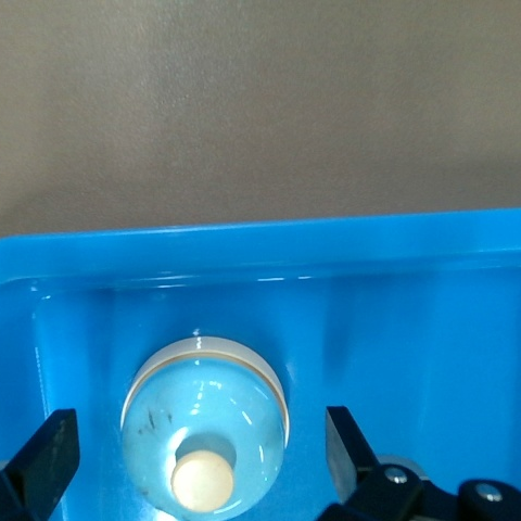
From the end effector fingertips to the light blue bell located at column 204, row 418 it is 3 centimetres.
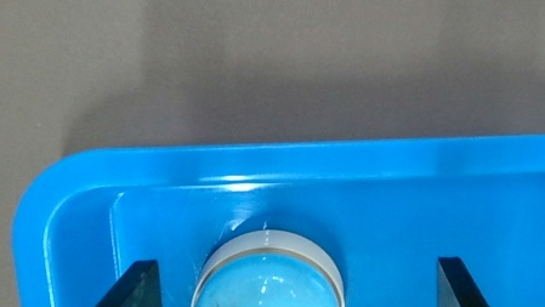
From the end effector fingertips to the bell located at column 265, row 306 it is 2 centimetres.
